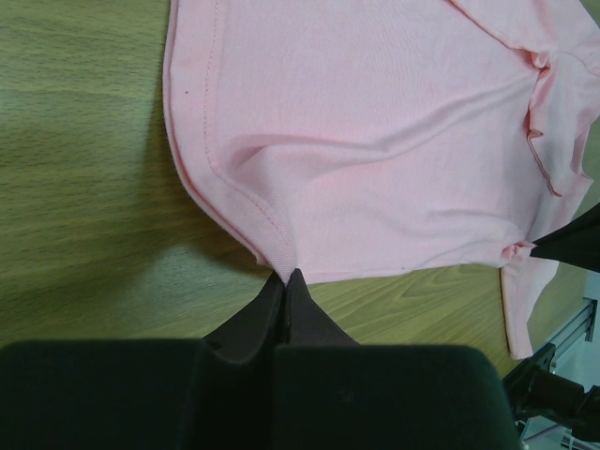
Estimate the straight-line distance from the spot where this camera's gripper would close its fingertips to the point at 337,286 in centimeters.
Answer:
10.6

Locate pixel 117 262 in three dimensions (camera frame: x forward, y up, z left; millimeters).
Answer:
(157, -14, 80)

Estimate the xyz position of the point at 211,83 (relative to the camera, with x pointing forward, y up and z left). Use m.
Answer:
(0.169, 0.068, 0.042)

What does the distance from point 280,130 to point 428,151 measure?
0.14 meters

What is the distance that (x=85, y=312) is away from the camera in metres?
0.15

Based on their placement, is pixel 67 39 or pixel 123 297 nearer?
pixel 67 39

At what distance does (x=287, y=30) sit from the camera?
191mm

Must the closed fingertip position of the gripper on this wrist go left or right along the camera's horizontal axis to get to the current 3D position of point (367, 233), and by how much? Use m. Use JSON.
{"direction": "right", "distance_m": 0.051}

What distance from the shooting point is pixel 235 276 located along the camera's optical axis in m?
0.20

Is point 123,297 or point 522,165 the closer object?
point 123,297

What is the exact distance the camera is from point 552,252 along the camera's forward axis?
16.19 inches

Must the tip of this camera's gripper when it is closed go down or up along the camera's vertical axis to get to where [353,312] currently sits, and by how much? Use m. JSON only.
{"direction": "down", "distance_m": 0.043}

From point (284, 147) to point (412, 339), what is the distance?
217mm

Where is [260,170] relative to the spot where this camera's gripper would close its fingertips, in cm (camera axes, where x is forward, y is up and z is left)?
(3.4, 4.6, 1.5)

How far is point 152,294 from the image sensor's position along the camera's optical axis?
0.17 meters

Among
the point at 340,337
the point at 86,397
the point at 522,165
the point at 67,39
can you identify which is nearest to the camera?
the point at 86,397

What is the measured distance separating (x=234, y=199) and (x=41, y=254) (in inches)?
3.13

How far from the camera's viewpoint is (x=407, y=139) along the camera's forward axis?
26.4 cm

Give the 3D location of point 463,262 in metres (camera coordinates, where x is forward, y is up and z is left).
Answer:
(0.350, -0.030, -0.154)

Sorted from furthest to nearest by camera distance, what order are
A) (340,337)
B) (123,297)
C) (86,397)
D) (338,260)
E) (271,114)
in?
(338,260)
(271,114)
(123,297)
(340,337)
(86,397)

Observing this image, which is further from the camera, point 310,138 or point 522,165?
point 522,165

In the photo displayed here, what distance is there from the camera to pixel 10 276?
0.13 meters

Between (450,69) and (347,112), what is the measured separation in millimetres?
123

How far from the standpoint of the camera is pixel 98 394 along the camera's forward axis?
0.102ft

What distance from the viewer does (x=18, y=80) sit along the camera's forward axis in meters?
0.13

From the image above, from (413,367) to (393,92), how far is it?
24.9 cm

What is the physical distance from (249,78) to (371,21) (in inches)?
3.93
